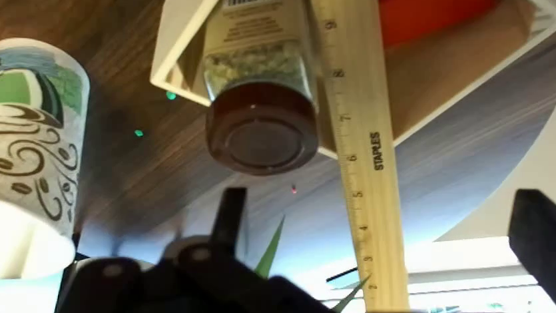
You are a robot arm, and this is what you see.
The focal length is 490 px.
Along the camera's depth axis, how much farther is the point at (8, 204) than the dark brown cap at pixel (264, 131), in mm?
34 mm.
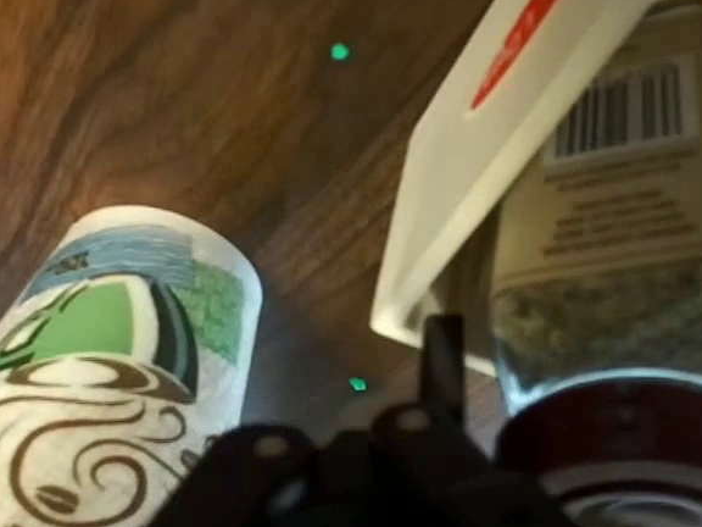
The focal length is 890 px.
Along the camera's depth axis, how much farther is the point at (491, 25) than the spice shaker at pixel (640, 209), in mm?
41 mm.
